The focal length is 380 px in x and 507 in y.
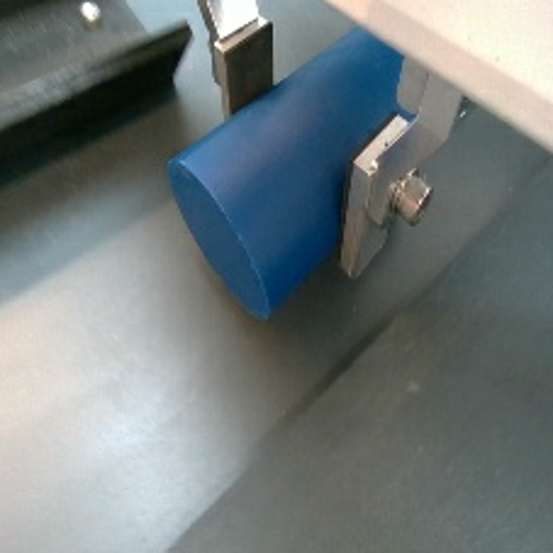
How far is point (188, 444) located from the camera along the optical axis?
0.127 metres

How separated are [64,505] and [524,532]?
0.122 m

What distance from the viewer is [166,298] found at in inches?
5.84

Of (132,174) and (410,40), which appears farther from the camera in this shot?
(132,174)

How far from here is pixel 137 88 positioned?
0.176 metres

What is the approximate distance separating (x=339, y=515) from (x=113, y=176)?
0.142m

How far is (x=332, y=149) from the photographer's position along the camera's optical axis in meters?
0.124

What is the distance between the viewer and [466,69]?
6.5 cm

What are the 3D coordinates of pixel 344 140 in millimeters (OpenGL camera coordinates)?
(23, 35, -127)

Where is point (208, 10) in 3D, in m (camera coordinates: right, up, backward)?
(-0.023, 0.068, -0.127)

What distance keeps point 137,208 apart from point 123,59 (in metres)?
0.045

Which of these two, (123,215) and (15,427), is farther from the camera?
(123,215)

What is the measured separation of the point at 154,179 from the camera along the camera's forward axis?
0.564 ft

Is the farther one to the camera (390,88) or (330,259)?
(330,259)

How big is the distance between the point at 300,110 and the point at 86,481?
11.3 centimetres

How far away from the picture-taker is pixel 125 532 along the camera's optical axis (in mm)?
116

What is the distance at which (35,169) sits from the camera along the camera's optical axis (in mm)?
170

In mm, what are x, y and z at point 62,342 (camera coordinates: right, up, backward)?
(-78, -18, -138)

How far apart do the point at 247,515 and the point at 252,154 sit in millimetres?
78

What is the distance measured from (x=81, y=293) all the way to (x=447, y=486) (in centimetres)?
13.2

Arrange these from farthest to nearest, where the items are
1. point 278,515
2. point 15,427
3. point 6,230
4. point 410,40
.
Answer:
point 6,230 > point 15,427 > point 278,515 > point 410,40

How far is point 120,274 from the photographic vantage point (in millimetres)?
151

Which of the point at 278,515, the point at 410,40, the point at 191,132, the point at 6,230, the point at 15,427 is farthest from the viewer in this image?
the point at 191,132
